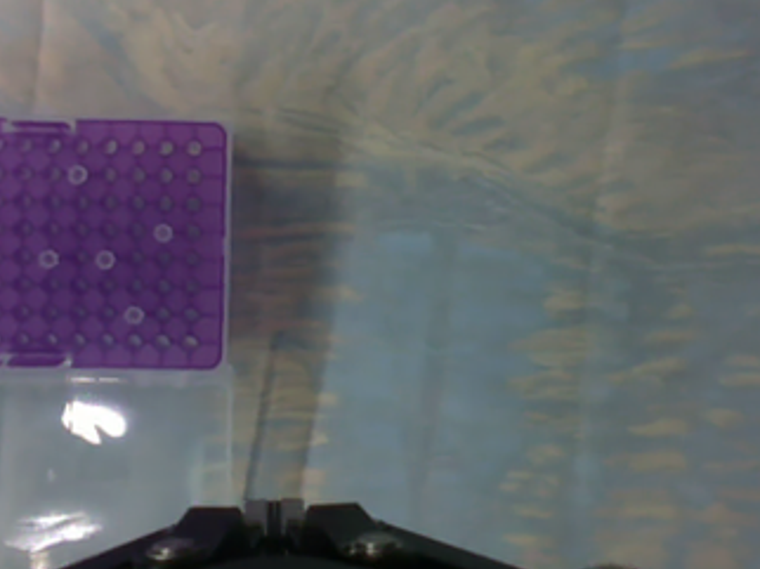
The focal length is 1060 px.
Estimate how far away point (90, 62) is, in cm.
38.1
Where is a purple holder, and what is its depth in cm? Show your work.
Pixel: (38, 227)
Edges: (34, 366), (38, 120)
Apparent span = sqrt((38 - 34)^2 + (366 - 120)^2) = 246 px
Actual span ≈ 7.8 cm
Depth = focal length * actual span / apparent span = 1060 * 7.8 / 246 = 33.6 cm
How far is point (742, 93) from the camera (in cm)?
38.6
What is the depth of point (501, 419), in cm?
38.8
